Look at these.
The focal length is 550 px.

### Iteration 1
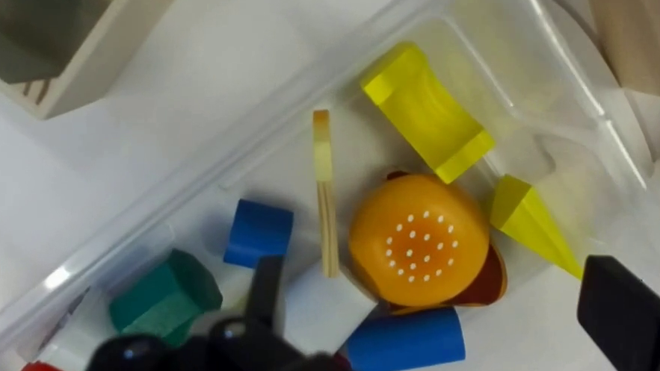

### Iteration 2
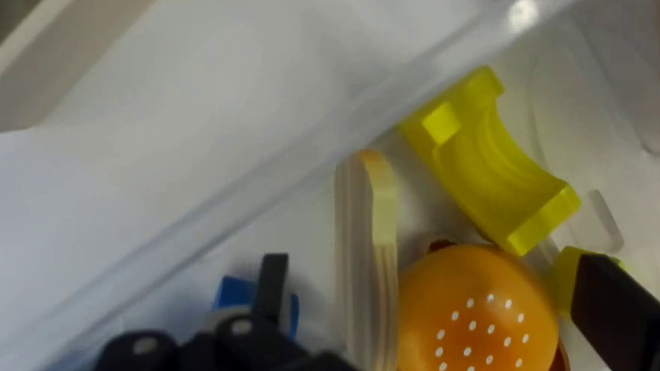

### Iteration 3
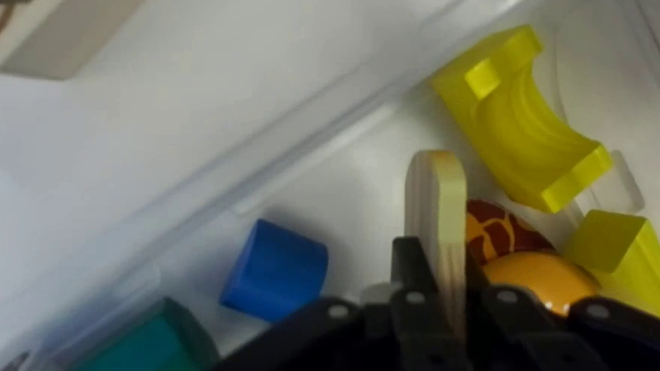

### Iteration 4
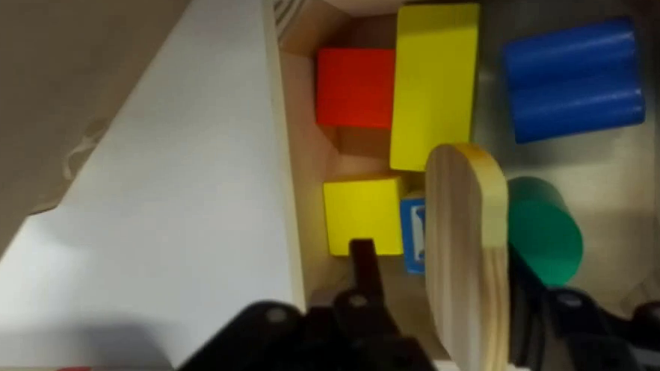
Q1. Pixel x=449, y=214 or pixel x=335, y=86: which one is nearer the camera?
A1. Pixel x=449, y=214.

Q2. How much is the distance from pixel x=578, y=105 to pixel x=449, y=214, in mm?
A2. About 55 millimetres.

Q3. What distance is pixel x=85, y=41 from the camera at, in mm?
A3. About 97 millimetres.

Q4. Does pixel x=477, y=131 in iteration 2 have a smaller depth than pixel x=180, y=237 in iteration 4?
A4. Yes.

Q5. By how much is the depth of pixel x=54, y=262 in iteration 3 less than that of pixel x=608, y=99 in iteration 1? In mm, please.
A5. 85 millimetres.

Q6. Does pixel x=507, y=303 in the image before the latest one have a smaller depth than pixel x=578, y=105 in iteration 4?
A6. Yes.

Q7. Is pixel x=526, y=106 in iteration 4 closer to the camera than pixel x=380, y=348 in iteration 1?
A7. Yes.

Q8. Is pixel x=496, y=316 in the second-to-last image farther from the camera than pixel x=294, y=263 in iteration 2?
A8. No.

